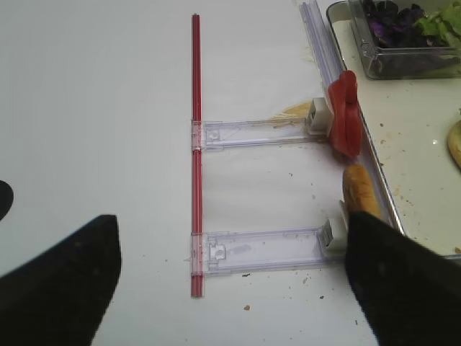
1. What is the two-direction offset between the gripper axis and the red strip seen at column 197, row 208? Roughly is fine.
3 cm to the left; 11 cm down
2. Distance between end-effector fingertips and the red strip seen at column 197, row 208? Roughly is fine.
around 23 cm
